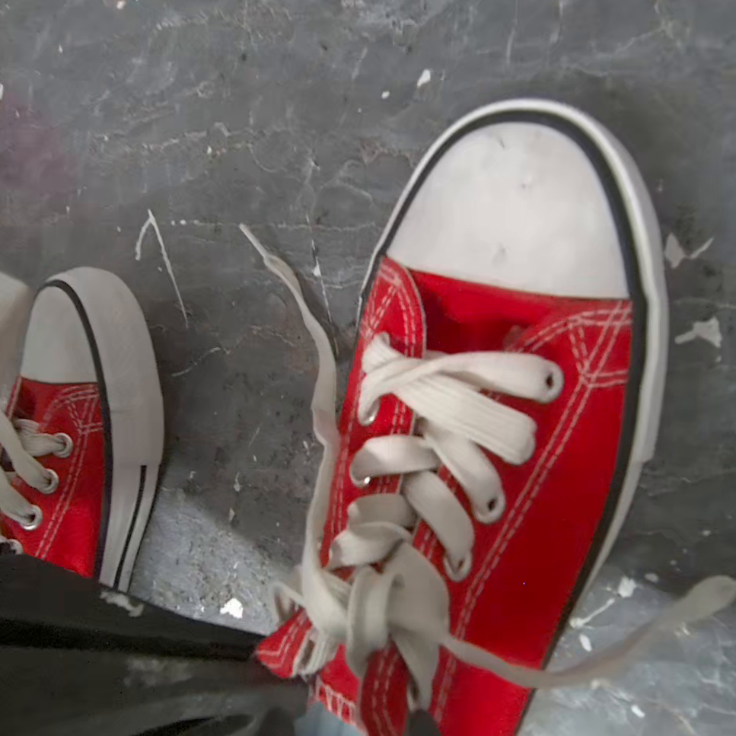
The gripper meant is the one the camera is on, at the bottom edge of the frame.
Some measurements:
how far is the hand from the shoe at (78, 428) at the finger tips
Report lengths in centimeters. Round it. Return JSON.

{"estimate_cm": 18}

